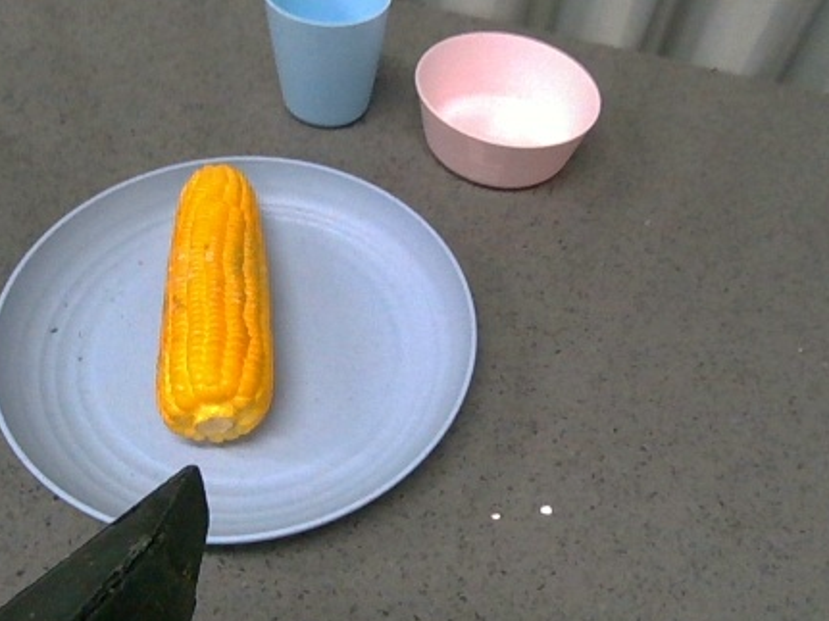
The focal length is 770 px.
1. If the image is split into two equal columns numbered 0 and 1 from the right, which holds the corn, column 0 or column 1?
column 1
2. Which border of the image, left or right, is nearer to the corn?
left
